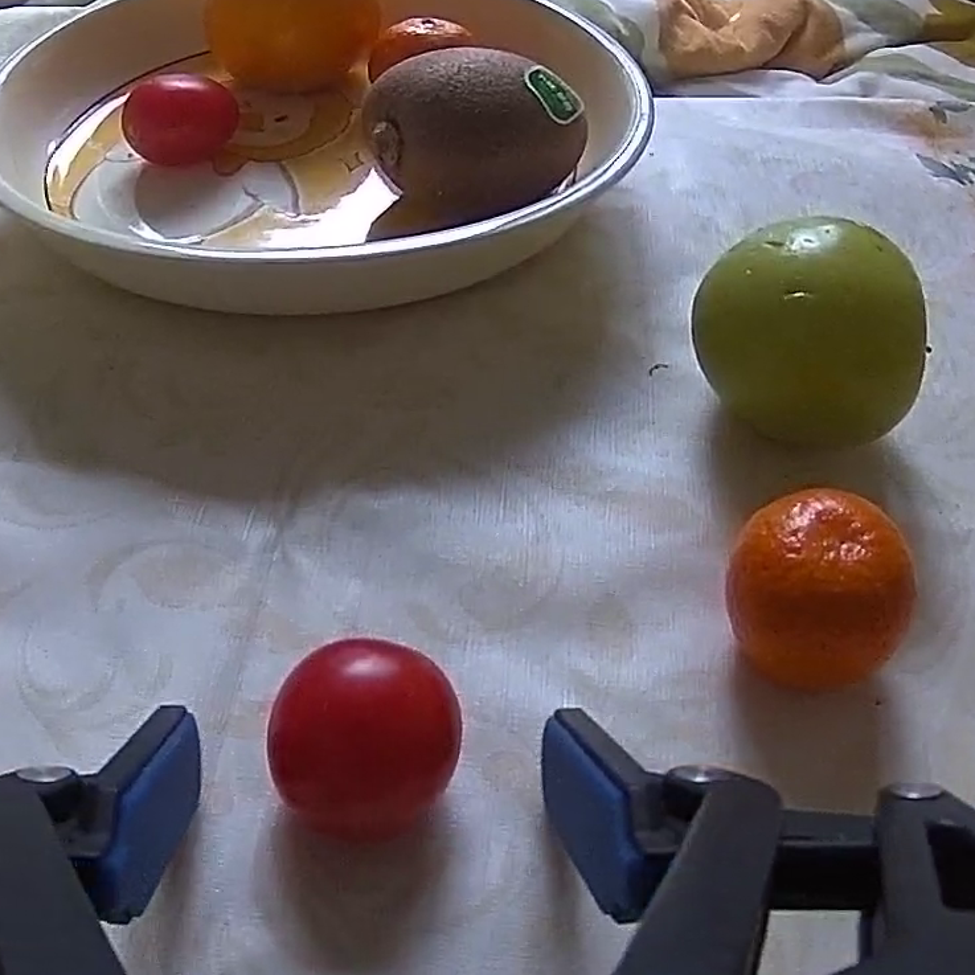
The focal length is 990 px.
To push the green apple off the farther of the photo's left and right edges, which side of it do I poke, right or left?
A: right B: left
A
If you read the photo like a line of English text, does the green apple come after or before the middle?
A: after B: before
A
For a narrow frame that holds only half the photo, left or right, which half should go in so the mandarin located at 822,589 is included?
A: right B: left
A
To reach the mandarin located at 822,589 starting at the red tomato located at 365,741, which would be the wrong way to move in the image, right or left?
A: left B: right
A
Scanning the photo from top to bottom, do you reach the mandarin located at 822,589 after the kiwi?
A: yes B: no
A
